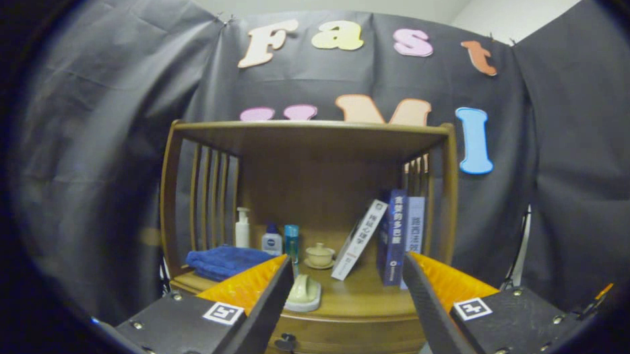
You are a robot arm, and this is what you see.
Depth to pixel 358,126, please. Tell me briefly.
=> Roughly 35.2 cm.
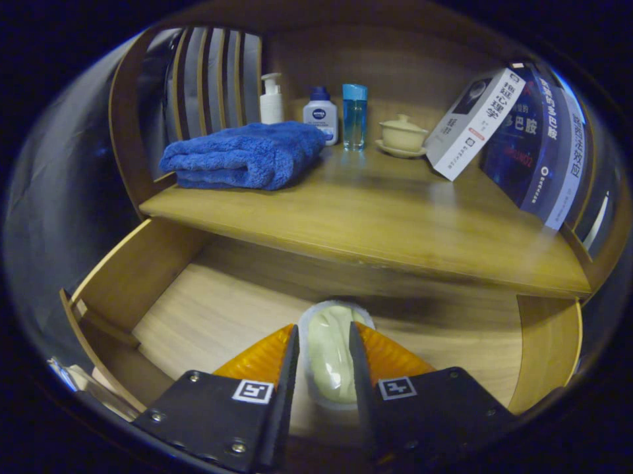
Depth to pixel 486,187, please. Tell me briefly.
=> Roughly 23.0 cm.
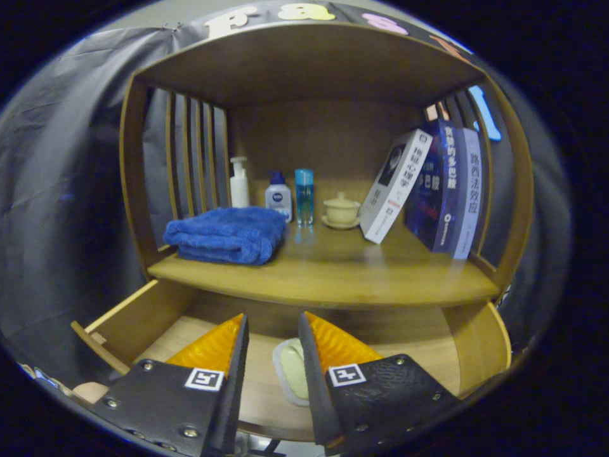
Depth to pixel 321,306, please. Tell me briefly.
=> Roughly 20.4 cm.
